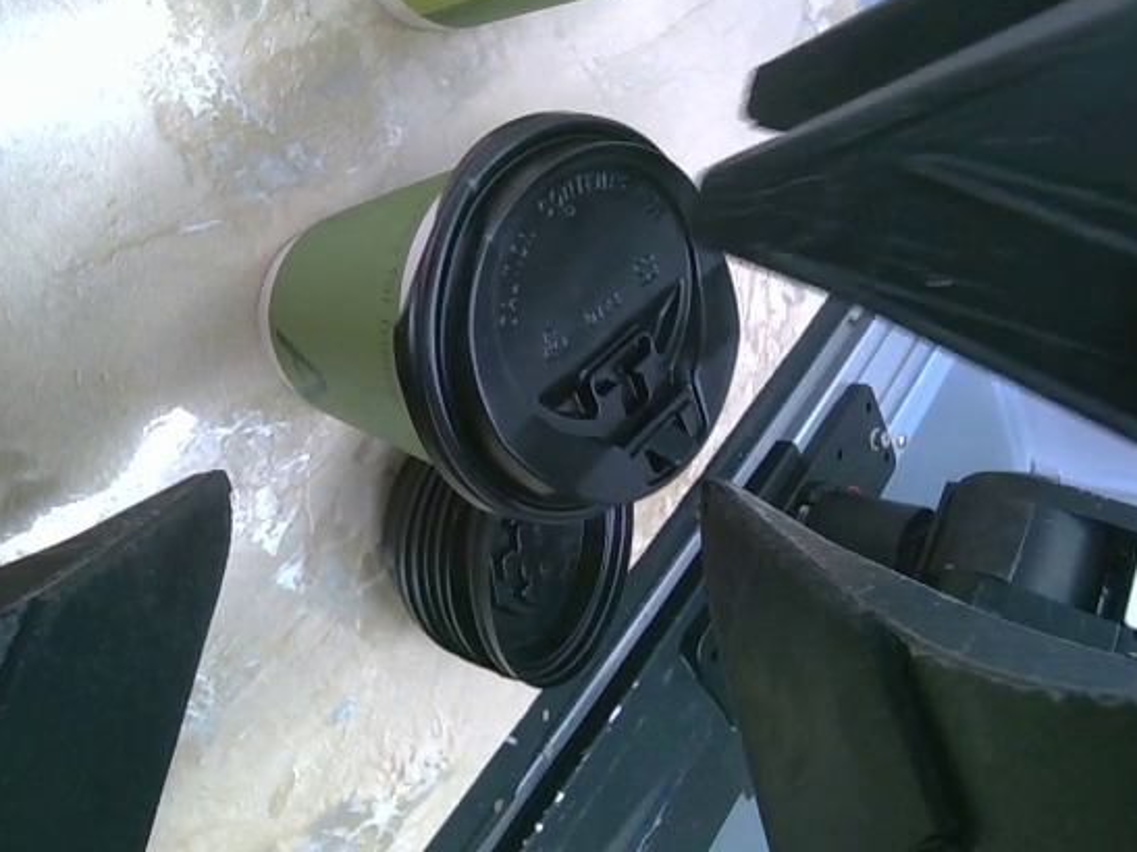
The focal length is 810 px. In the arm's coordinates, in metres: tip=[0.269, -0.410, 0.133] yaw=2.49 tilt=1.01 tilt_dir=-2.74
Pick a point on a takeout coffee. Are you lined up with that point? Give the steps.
Takeout coffee: at (566, 343)
Going straight down, the gripper lands at: (224, 435)
Error right in the image ≈ 0.028 m
Error up in the image ≈ 0.028 m
Image right, in the arm's axes = (cos(yaw), sin(yaw)) = (cos(2.49), sin(2.49)) = (-0.795, 0.606)
Image up, in the arm's axes = (-sin(yaw), cos(yaw)) = (-0.606, -0.795)
Move = error right × image right + error up × image up = 0.028 × (-0.795, 0.606) + 0.028 × (-0.606, -0.795) = (-0.039, -0.005) m
New position = tip + move = (0.269, -0.410) + (-0.039, -0.005) = (0.230, -0.415) m
Distance to move = √((-0.039)² + (-0.005)²) = 0.039 m
Lined up (within 0.02 m)? 0.039 ≥ 0.02, so no
